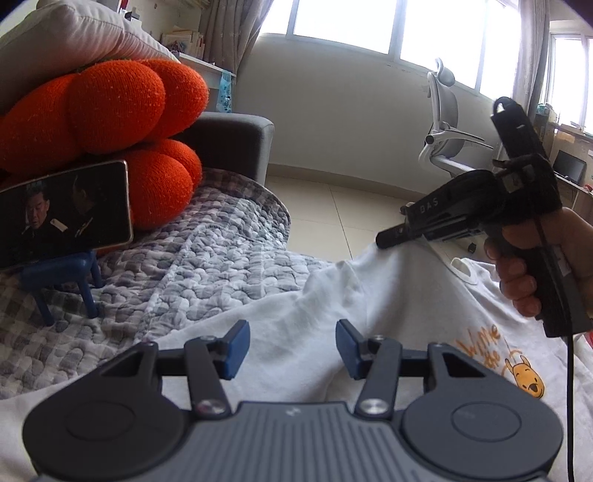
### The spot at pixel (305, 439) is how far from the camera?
It's about 4.9 cm away.

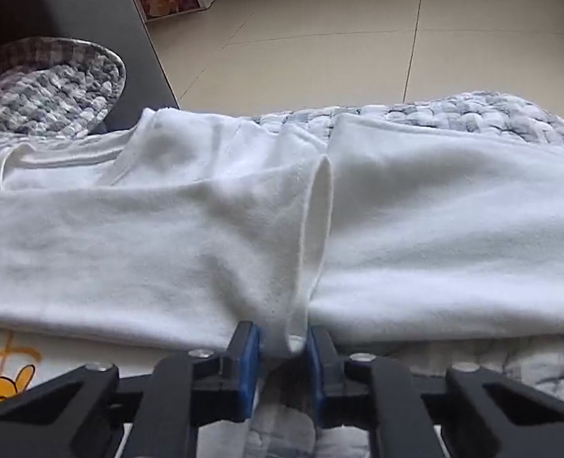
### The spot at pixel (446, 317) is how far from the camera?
It's about 15.4 cm away.

